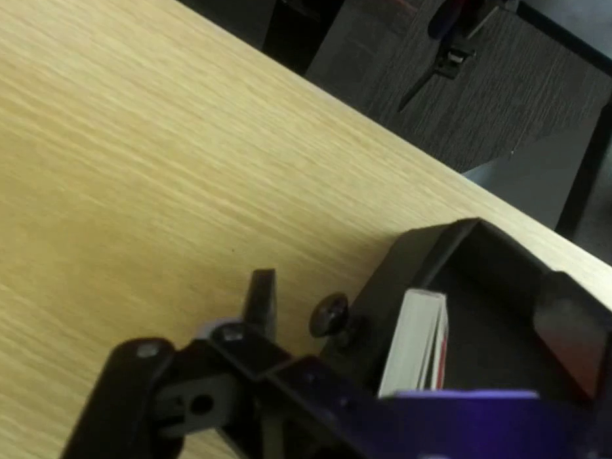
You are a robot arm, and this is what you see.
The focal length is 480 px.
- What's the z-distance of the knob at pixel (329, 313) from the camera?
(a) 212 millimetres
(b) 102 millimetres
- a
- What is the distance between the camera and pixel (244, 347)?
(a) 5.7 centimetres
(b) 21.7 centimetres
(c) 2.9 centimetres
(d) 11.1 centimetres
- d
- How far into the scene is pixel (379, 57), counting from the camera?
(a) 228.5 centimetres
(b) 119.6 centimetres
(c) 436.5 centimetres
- b
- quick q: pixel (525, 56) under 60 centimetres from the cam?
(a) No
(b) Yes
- a
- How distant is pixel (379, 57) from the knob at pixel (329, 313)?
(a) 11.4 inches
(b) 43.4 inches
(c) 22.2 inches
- b
